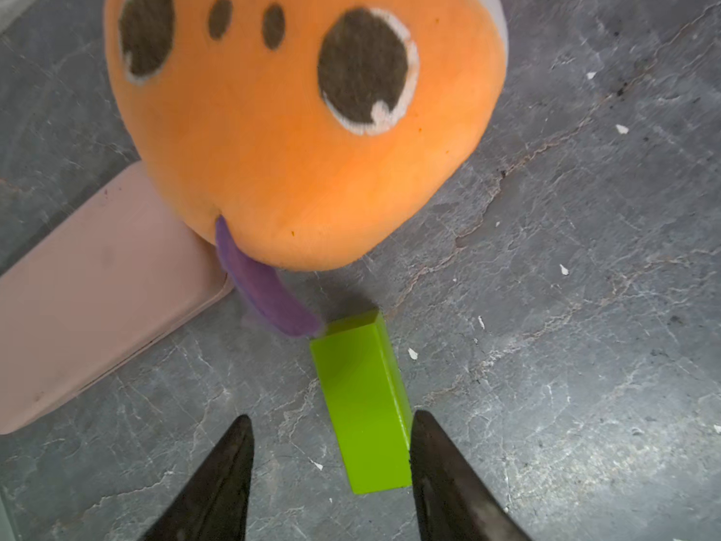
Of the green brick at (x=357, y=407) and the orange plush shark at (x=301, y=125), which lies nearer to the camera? the orange plush shark
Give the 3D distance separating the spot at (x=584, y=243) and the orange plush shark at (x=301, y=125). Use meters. roughly 0.130 m
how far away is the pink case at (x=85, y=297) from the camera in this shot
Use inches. Maybe 5.6 in.
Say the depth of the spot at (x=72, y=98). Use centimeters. 17.0 cm from the camera.
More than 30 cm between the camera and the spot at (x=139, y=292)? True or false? False
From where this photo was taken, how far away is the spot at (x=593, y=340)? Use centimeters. Somewhere near 14.6 cm.
